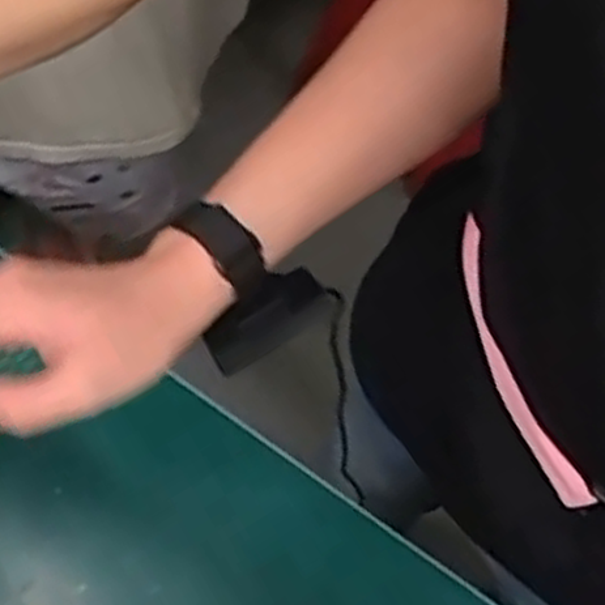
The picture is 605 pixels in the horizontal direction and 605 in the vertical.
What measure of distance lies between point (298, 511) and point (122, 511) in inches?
5.45

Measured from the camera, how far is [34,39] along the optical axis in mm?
599

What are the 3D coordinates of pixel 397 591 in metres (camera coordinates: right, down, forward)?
(0.070, 0.218, 0.729)

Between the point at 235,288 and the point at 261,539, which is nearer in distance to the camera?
the point at 235,288

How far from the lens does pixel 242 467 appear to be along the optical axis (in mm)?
749

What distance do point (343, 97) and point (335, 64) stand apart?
0.02 metres

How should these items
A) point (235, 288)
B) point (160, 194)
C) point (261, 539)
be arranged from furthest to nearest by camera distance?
point (160, 194) > point (261, 539) > point (235, 288)

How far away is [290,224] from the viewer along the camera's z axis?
50.8 cm

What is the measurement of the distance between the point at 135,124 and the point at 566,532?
54.8 cm

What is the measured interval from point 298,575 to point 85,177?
0.46m

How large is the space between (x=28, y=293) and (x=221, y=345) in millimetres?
114

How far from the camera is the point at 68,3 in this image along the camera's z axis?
571 mm

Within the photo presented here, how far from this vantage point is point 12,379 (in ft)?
1.40

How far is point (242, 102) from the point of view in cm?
159.1

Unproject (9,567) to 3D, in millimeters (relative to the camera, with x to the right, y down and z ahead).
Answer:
(-228, 208, 709)

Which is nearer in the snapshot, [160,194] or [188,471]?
[188,471]

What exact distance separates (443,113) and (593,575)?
27.5cm

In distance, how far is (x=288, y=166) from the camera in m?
0.51

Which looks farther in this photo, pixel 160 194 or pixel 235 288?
pixel 160 194

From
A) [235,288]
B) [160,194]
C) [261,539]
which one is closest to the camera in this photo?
[235,288]

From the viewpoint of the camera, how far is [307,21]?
5.286ft

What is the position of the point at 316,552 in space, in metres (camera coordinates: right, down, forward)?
(0.009, 0.194, 0.739)

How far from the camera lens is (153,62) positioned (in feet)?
2.87
